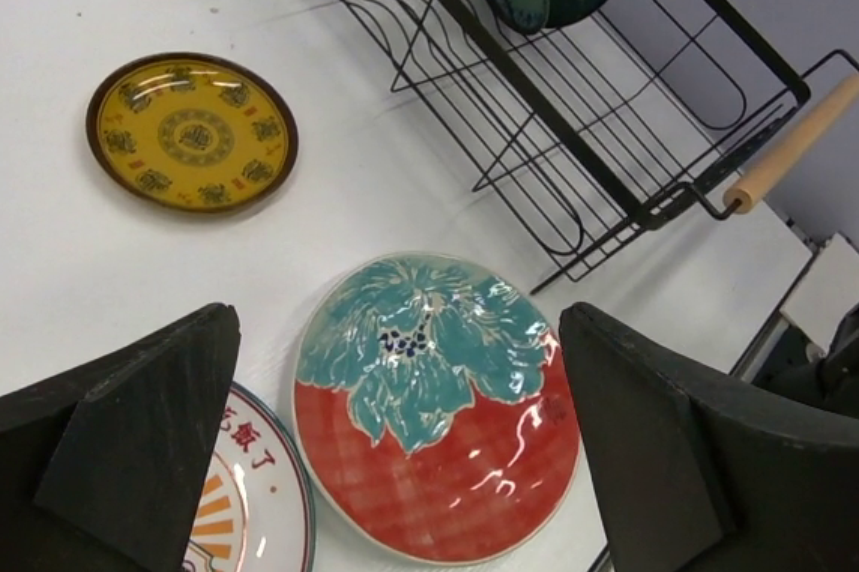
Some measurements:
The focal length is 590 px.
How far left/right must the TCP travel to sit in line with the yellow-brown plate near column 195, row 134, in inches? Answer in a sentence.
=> With respect to the gripper tips, the lateral displacement of the yellow-brown plate near column 195, row 134 is 6.6 in to the left.
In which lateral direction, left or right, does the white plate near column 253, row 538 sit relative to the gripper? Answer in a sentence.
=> Horizontally, the white plate near column 253, row 538 is offset from the gripper to the left.
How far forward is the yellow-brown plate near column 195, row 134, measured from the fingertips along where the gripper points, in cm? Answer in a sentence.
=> Along the gripper's pointing direction, the yellow-brown plate near column 195, row 134 lies ahead of the fingertips by 27.1 cm.
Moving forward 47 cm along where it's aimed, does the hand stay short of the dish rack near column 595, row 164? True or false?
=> false
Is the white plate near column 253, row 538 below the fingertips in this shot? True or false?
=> True.
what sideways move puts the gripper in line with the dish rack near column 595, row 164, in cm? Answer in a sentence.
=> Relative to the jaws, the side-to-side position of the dish rack near column 595, row 164 is 12.1 cm to the right.
